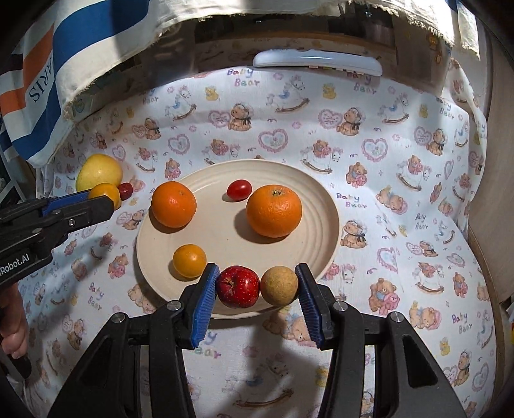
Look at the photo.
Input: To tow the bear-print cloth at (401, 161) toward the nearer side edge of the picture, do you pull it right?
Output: Yes.
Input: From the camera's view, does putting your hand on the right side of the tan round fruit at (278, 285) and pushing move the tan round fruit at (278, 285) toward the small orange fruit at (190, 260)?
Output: Yes.
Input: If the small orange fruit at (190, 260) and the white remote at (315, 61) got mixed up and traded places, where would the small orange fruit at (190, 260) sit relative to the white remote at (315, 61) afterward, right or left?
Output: Right.
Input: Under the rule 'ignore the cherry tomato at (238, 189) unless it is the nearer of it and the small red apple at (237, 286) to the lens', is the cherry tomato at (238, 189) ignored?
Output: Yes.
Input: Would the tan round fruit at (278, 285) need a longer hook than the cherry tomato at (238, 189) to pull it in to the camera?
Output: No.
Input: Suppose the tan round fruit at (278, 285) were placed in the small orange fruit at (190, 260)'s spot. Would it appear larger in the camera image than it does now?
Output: No.
